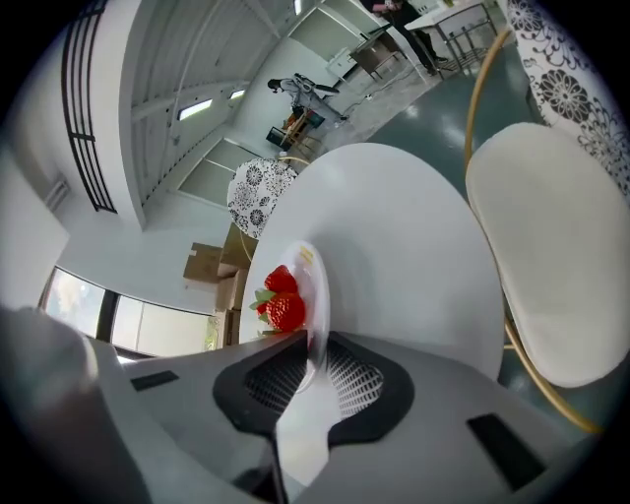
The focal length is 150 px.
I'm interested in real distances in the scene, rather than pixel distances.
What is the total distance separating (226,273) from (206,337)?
122.2 centimetres

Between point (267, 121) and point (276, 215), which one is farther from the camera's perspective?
point (267, 121)

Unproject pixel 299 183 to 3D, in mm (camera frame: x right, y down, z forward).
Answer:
(-27, -125, 240)

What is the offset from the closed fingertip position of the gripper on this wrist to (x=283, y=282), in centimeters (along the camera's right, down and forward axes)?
(-2.6, -2.7, 4.1)

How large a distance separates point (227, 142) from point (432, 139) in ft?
18.066

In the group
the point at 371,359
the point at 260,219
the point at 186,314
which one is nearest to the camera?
the point at 371,359

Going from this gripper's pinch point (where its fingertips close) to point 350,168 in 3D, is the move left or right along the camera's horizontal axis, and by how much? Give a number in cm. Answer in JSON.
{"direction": "right", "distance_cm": 4.3}

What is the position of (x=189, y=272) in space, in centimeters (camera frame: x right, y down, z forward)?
(-194.6, 24.8, 189.7)

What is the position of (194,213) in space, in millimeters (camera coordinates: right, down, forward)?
(-2379, -849, 2401)

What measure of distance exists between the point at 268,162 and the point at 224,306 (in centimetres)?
177.2

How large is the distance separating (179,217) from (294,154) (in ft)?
11.039

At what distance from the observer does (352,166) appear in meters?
0.136

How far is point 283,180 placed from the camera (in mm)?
586

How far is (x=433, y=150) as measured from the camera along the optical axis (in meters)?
0.629

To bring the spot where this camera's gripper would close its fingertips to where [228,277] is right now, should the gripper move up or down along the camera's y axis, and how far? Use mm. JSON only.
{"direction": "down", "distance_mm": 271}

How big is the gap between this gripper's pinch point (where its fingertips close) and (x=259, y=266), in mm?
275

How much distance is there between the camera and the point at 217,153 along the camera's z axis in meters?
3.268

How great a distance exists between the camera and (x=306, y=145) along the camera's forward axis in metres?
3.336

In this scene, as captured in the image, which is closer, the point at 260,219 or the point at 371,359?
the point at 371,359

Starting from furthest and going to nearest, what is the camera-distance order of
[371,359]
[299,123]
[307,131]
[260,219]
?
[307,131] > [299,123] > [260,219] > [371,359]

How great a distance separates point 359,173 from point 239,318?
176.0 cm

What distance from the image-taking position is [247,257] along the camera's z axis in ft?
7.160

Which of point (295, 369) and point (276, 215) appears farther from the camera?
point (276, 215)

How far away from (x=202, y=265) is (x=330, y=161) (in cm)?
263.4

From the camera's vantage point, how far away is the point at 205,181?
278.4 cm

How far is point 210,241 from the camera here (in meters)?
2.426

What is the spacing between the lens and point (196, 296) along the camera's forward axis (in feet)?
6.346
